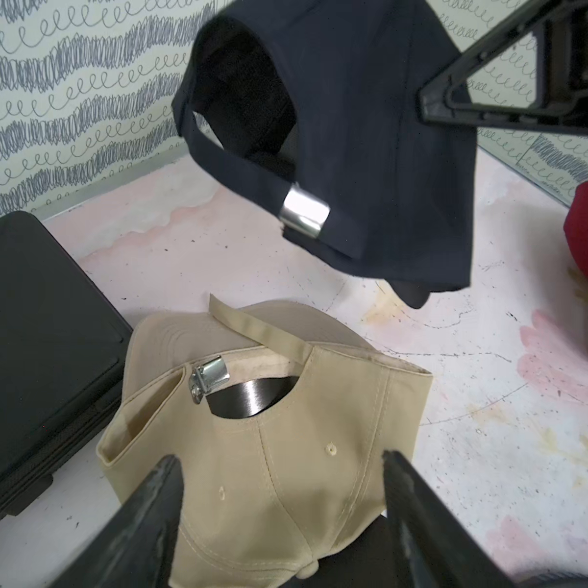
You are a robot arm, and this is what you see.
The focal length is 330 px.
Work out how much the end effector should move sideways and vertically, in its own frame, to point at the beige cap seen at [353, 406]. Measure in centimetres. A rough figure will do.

right 5, down 10

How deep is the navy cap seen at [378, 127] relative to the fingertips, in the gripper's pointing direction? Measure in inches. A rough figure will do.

5

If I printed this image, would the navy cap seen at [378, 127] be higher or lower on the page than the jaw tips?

Higher

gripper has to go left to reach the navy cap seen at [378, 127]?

No

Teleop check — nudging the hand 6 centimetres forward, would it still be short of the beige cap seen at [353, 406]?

Yes

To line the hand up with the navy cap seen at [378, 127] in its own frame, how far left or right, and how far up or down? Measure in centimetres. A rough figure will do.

right 5, up 8

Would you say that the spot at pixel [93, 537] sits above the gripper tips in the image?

No

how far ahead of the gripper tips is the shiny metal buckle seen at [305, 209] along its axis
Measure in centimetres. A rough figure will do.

9

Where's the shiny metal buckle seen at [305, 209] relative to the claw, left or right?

right

